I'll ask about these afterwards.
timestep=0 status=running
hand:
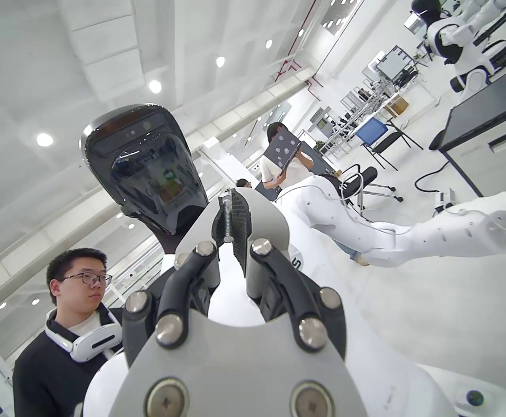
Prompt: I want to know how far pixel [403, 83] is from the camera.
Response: 3.83 m

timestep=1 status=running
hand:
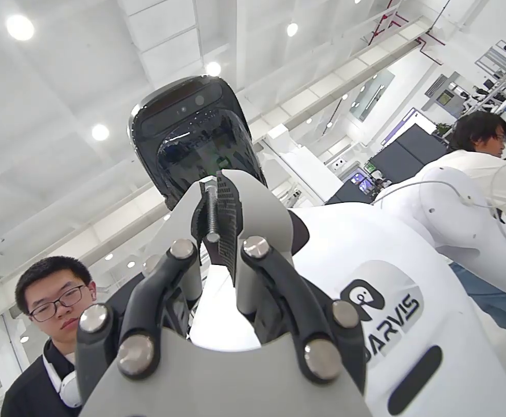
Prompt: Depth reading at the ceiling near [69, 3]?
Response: 2.07 m

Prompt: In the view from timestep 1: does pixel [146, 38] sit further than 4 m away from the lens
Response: no

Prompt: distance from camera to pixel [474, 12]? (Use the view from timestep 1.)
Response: 4.41 m

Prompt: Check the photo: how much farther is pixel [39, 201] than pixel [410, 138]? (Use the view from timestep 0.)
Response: 0.65 m

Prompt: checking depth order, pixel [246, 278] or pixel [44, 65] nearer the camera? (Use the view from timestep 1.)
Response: pixel [246, 278]

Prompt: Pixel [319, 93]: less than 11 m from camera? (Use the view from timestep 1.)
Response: yes

